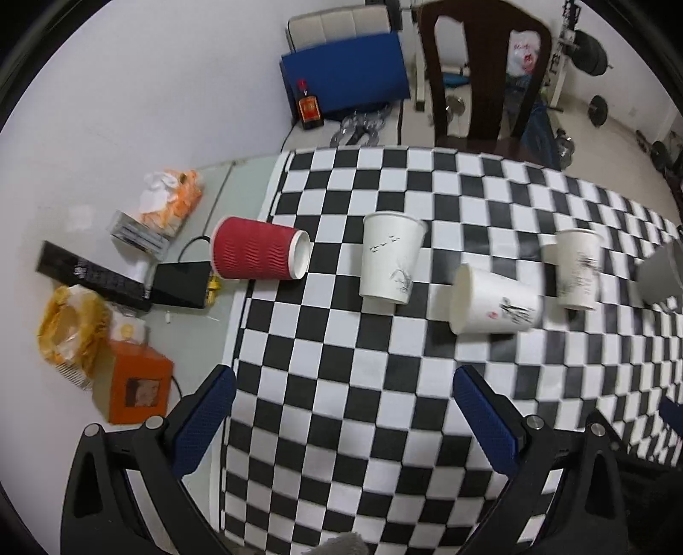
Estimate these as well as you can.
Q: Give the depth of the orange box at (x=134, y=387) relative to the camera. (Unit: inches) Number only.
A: 10.7
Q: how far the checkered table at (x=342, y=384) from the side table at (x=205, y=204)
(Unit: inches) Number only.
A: 16.2
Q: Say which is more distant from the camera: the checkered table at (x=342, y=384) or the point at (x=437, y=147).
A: point at (x=437, y=147)
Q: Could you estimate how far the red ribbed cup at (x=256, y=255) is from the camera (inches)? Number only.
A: 11.5
